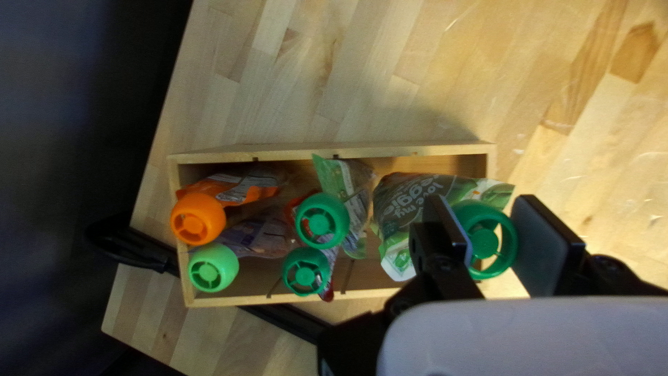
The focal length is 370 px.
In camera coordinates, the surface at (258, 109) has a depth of 38 cm.
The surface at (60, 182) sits 49 cm from the camera.
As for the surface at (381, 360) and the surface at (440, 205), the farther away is the surface at (440, 205).
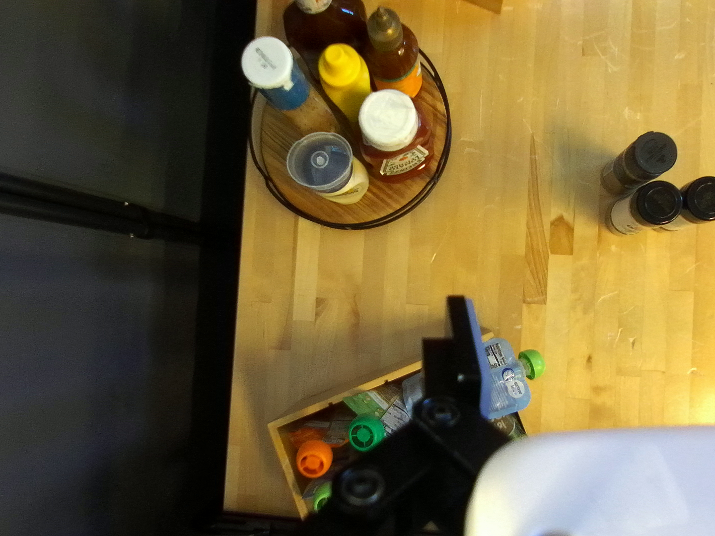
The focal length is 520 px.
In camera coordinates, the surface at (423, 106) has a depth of 62 cm.
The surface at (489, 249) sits 62 cm from the camera.
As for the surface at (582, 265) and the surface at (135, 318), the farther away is the surface at (135, 318).
